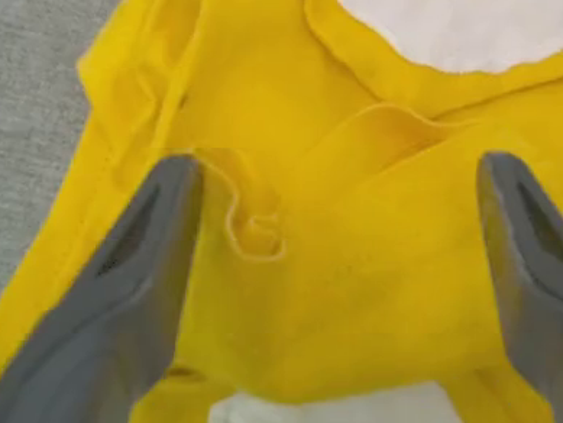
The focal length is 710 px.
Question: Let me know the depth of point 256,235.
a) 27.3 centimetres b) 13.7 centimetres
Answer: b

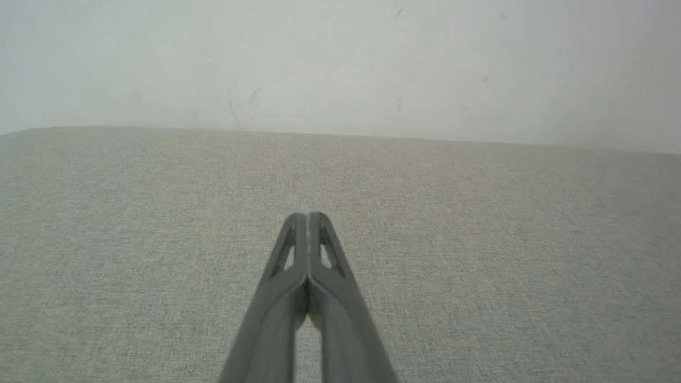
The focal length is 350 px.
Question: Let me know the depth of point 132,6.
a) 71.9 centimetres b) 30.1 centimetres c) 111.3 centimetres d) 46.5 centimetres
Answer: d

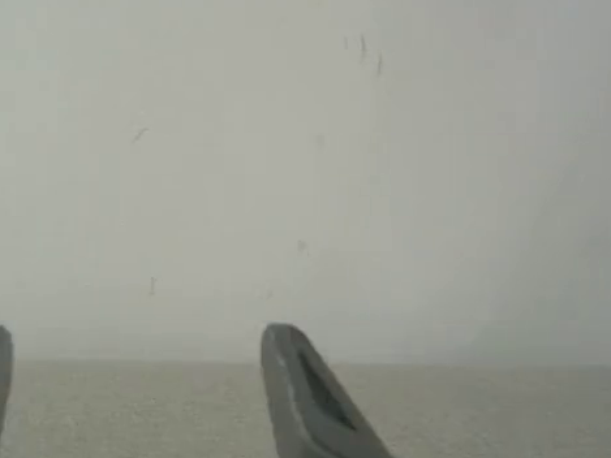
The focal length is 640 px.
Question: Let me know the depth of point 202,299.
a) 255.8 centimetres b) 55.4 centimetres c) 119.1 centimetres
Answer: b

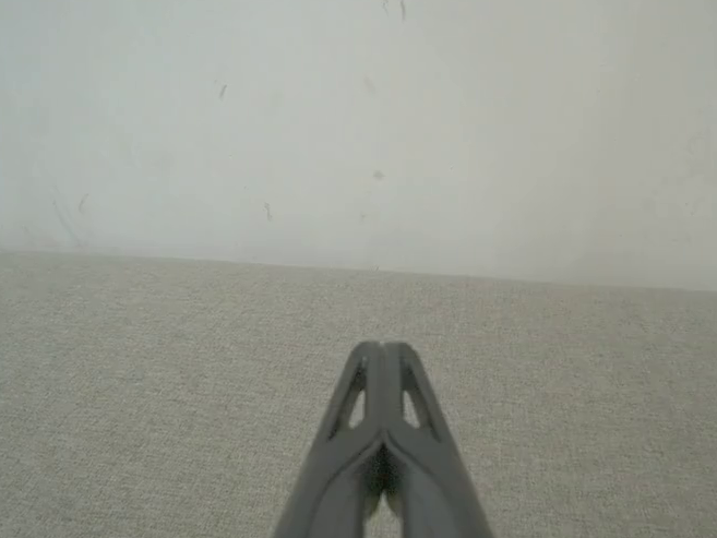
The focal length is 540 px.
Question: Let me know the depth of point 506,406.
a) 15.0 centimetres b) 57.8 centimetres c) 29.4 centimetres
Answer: c

